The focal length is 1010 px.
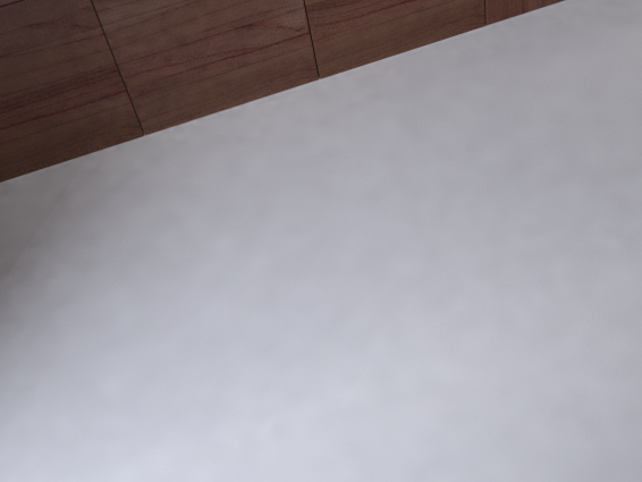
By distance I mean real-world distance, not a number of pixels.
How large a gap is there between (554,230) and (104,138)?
2.50 feet

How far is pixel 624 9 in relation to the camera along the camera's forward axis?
1.77 metres

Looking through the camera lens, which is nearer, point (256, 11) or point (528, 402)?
point (528, 402)

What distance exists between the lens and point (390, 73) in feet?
5.73

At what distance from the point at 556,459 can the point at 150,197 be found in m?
0.77

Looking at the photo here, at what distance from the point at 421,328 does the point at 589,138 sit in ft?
1.45

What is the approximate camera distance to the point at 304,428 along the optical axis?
1.33 meters

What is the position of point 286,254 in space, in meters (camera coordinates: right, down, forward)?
(-0.05, 0.02, 1.52)

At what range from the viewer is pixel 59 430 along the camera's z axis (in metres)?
1.38

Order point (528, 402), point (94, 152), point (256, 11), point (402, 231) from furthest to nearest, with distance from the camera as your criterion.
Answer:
point (94, 152), point (256, 11), point (402, 231), point (528, 402)

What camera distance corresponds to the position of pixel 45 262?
158cm

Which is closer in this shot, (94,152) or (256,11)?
(256,11)

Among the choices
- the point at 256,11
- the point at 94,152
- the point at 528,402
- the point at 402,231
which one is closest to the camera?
the point at 528,402

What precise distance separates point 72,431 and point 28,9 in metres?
0.61

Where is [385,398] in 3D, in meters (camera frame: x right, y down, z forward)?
(0.09, 0.21, 1.34)

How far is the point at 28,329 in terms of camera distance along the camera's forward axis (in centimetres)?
150

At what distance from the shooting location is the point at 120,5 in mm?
1538

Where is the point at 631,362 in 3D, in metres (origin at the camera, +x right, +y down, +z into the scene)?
(0.41, 0.16, 1.31)

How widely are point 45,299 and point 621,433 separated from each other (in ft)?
2.80

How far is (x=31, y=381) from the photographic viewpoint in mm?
1443

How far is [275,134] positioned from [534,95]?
439mm

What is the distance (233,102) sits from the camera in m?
1.74

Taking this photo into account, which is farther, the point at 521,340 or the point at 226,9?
the point at 226,9
